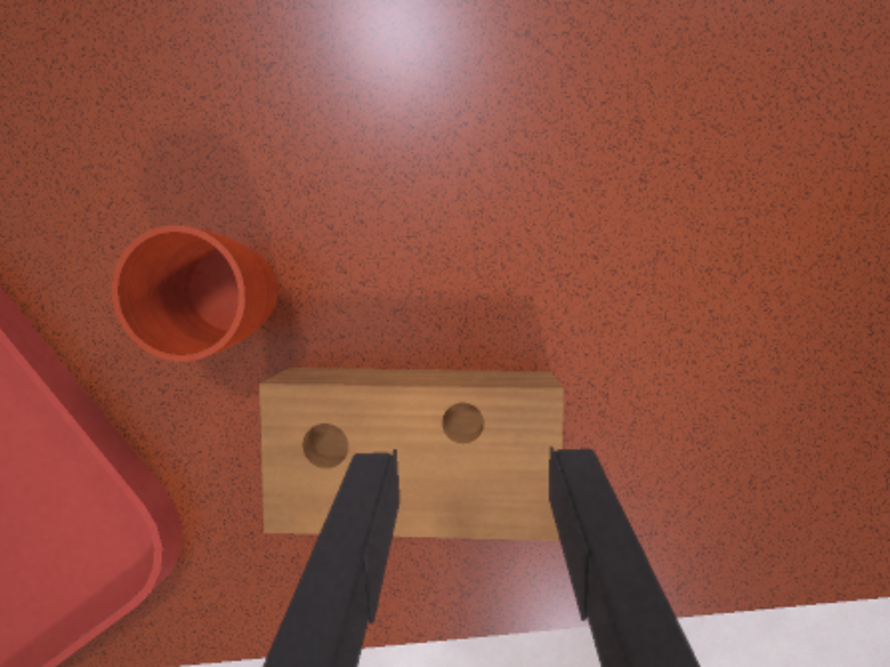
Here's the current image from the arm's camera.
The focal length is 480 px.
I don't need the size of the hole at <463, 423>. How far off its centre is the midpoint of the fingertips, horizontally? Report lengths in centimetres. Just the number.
1.6

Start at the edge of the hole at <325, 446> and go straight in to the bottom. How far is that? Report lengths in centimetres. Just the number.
1.1

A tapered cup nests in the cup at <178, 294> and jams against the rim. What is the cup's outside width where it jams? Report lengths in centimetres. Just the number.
4.6

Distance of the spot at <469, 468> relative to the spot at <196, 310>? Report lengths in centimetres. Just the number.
14.1

